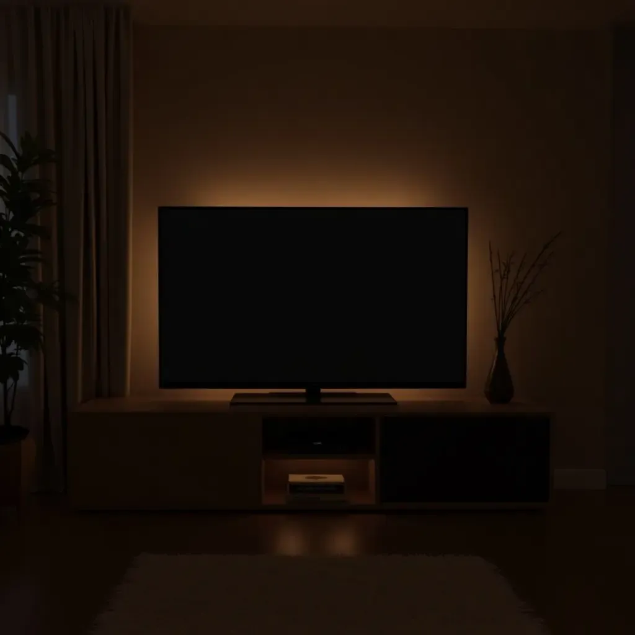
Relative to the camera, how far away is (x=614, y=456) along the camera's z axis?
444 cm

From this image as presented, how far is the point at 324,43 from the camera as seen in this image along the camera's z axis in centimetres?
429

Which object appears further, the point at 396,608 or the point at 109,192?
the point at 109,192

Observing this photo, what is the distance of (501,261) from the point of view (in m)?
4.32

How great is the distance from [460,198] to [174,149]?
1597 millimetres

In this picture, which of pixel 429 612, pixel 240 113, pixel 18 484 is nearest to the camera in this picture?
pixel 429 612

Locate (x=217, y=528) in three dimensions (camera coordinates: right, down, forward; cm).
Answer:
(-46, 96, 355)

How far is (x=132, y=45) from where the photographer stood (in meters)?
4.18

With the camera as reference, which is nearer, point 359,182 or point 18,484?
point 18,484

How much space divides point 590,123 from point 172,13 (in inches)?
91.9

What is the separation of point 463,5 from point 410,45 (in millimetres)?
418

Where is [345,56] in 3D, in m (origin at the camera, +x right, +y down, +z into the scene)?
(0.15, -1.44, 4.30)

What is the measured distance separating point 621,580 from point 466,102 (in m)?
2.60

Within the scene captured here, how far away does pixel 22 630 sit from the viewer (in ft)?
7.98

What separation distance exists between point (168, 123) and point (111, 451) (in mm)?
1797

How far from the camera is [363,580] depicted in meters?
2.83

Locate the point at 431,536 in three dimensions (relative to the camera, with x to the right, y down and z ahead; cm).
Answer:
(50, 96, 344)

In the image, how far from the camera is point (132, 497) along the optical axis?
3770 millimetres

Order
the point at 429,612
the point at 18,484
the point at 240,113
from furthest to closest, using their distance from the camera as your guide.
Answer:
the point at 240,113 > the point at 18,484 > the point at 429,612

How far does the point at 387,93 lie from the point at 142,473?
239cm

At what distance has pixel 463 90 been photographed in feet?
14.1

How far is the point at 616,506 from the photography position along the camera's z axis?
395 centimetres

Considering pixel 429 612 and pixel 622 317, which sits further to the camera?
pixel 622 317
